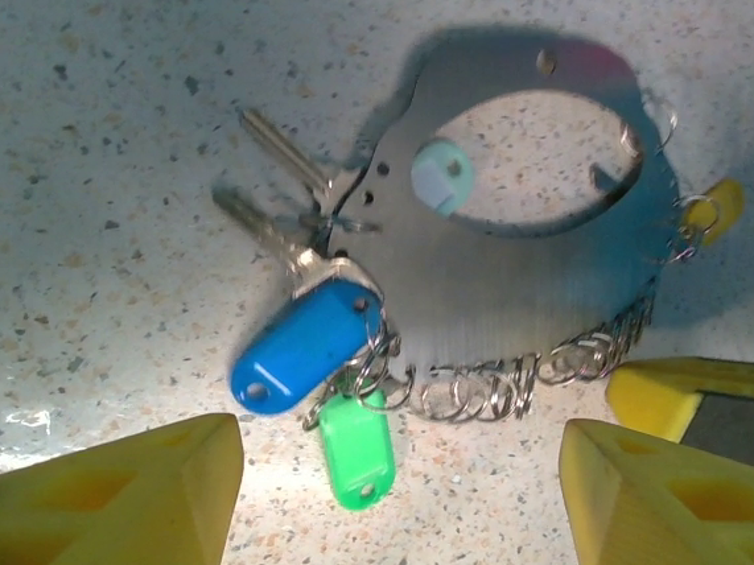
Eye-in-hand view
The axial distance from the jaws to the pale mint tag at (440, 174) is 9.6 cm.
The yellow tag at (711, 207) is located 23.2 cm from the end effector's fingertips.
Centering the tool tip on the pale mint tag at (440, 174) calls for a sideways translation of 1.2 cm right.
Going by the hand-eye camera, the hand must shift toward the pale mint tag at (440, 174) up.
